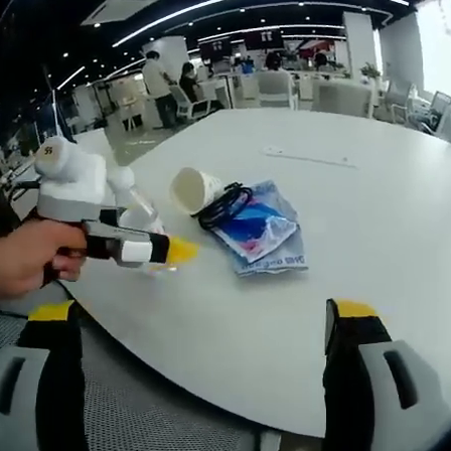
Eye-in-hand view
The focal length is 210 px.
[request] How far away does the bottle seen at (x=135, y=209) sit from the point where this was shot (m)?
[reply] 0.260 m
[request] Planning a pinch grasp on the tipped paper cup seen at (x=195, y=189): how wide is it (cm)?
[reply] 7.4 cm
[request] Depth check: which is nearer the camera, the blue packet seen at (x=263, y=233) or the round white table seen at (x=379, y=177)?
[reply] the blue packet
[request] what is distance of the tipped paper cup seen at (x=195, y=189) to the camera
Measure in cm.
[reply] 34.3 cm
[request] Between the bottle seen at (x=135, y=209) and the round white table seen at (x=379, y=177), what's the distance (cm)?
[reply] 54.8 cm
